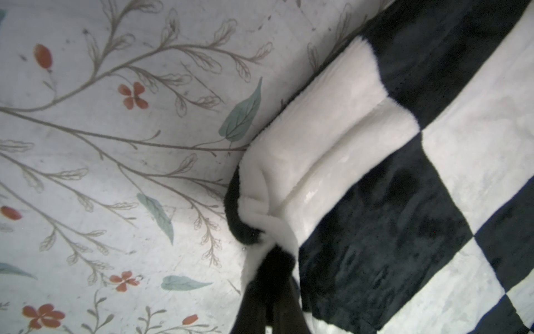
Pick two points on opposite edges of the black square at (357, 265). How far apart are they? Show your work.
True span ~ 14.5 cm
Opposite edges: (311, 311), (442, 183)
Span in pixels = sqrt((442 - 311)**2 + (311 - 183)**2) = 183 px
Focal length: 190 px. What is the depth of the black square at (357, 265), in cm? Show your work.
Depth = focal length * true span / span in pixels = 190 * 14.5 / 183 = 15.1 cm
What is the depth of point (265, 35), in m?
0.093
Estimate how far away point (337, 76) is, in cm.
9.8
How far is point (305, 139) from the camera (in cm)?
10.4
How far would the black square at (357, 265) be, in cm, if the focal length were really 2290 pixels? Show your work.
Depth = focal length * true span / span in pixels = 2290 * 14.5 / 183 = 181.4 cm
